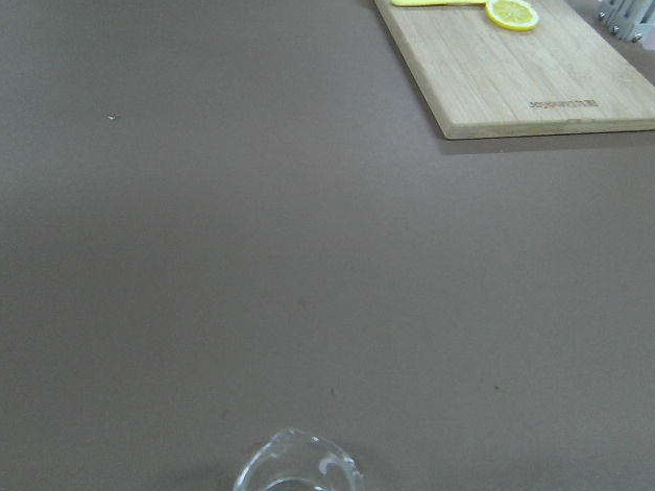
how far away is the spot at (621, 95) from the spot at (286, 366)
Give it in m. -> A straight line from the spot at (286, 366) to the spot at (621, 95) would be 0.42m long.
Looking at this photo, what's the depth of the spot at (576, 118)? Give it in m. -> By my estimate, the spot at (576, 118) is 0.43m from the camera.
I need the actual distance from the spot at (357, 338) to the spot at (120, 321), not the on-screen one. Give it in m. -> The segment joining the spot at (357, 338) and the spot at (120, 321) has a length of 0.14m.
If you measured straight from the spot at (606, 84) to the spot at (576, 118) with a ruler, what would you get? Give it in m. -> A straight line from the spot at (606, 84) to the spot at (576, 118) would be 0.08m long.
